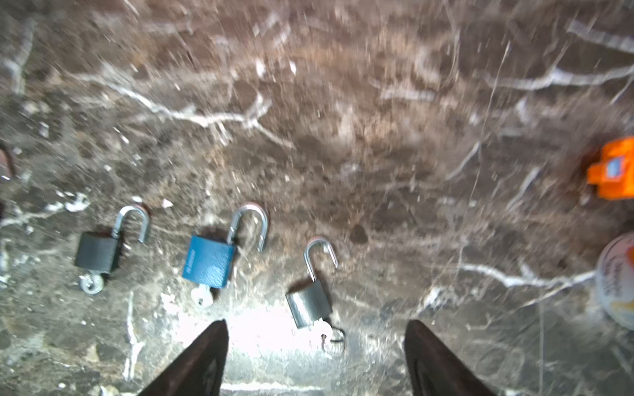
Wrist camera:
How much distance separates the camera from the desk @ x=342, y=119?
0.202 m
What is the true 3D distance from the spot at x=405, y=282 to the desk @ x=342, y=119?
0.145 m
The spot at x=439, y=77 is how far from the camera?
0.201 m
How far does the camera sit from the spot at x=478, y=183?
0.194 m
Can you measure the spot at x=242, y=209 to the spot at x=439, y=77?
0.209 m
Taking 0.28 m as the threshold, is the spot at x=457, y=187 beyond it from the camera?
No
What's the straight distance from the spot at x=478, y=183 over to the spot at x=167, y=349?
0.305 m
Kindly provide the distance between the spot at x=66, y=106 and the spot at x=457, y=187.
0.370 m
